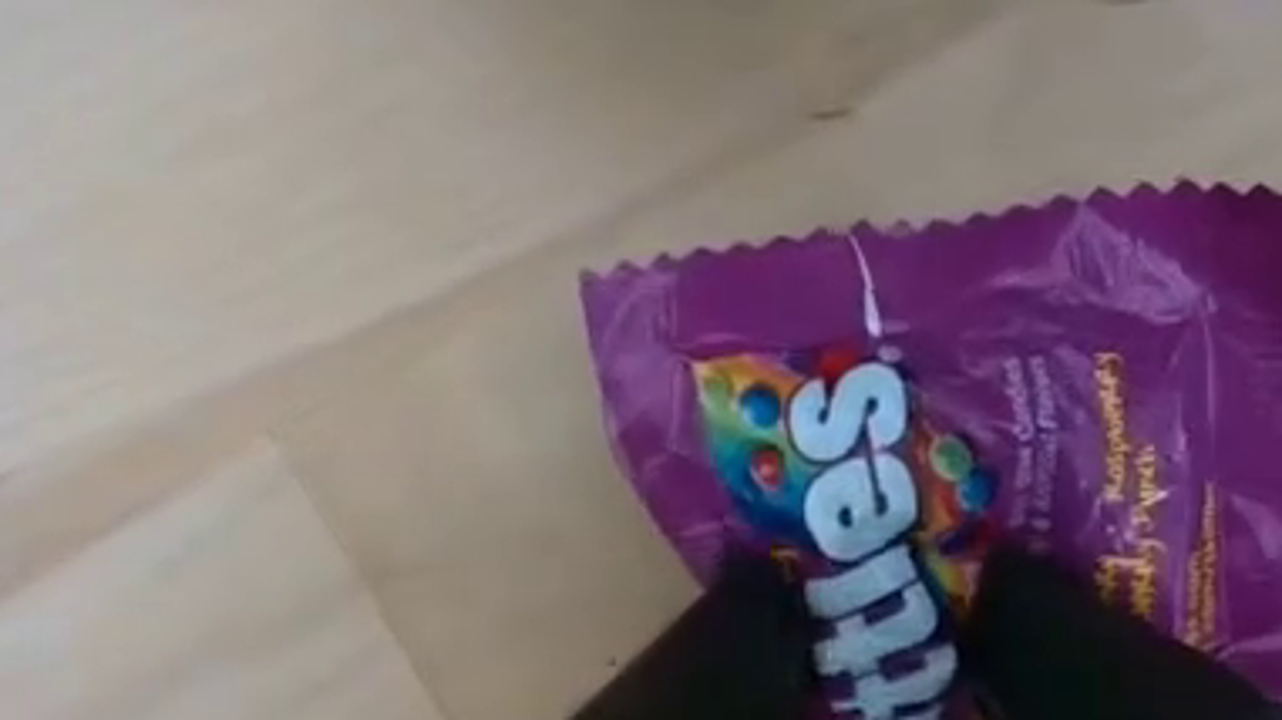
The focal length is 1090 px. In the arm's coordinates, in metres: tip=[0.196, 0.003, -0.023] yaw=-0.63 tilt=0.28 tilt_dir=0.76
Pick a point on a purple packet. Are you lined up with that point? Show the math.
Purple packet: pixel (997, 533)
Going straight down, the gripper lands at: (887, 612)
Offset right in the image ≈ 0.007 m
Offset up in the image ≈ 0.010 m
Image right, in the arm's axes = (cos(yaw), sin(yaw)) = (cos(-0.63), sin(-0.63)) = (0.808, -0.589)
Image up, in the arm's axes = (-sin(yaw), cos(yaw)) = (0.589, 0.808)
Move = offset right × image right + offset up × image up = 0.007 × (0.808, -0.589) + 0.010 × (0.589, 0.808) = (0.012, 0.004) m
Target = tip + move = (0.196, 0.003) + (0.012, 0.004) = (0.208, 0.007) m
Length of the move = √(0.012² + 0.004²) = 0.013 m
Lined up (within 0.02 m)? 0.013 < 0.02, so yes
